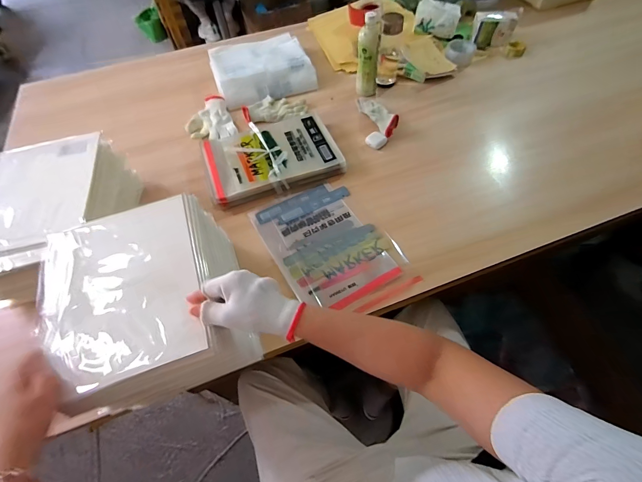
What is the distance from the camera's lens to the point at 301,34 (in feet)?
4.106

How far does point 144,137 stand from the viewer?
1008 mm

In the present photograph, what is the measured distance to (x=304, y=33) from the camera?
1.260m

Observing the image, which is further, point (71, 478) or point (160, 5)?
point (160, 5)

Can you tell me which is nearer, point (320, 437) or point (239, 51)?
point (320, 437)

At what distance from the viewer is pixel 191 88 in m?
1.179

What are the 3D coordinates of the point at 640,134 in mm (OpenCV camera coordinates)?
(926, -308, 937)

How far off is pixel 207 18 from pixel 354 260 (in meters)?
2.469

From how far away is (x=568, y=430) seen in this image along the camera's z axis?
0.244 metres

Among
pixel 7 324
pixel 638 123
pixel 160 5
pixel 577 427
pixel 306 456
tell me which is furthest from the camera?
pixel 160 5

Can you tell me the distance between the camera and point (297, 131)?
87.4cm

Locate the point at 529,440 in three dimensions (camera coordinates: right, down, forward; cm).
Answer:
(16.6, 15.9, 25.8)

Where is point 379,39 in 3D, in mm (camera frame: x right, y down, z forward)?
(160, -547, 877)

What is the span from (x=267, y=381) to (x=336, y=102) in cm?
80.8

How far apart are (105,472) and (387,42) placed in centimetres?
173.4

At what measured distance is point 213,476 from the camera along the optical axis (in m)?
1.158

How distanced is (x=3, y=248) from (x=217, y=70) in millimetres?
737

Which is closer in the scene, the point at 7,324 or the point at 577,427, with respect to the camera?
the point at 577,427

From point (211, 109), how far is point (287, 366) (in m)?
0.762

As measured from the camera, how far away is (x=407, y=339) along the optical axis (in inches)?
15.29

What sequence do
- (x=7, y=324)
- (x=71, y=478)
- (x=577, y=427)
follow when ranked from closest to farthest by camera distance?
(x=577, y=427)
(x=7, y=324)
(x=71, y=478)

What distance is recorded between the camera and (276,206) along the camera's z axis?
781mm

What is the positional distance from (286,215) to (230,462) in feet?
3.259
